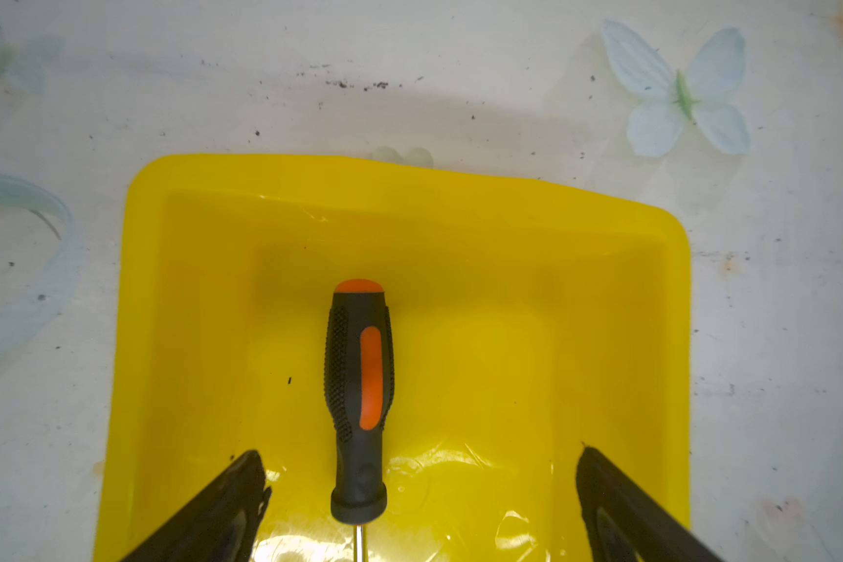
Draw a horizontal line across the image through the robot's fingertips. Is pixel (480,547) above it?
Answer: No.
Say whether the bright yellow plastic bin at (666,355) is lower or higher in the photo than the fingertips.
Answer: Higher.
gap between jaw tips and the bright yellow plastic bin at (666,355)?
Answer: About 0.090m.
